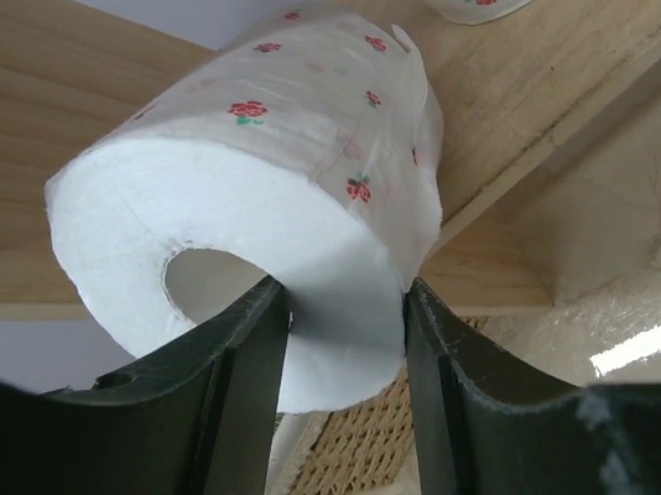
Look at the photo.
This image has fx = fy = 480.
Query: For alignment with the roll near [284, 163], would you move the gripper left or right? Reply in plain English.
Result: The roll near [284, 163] is positioned to the gripper's left.
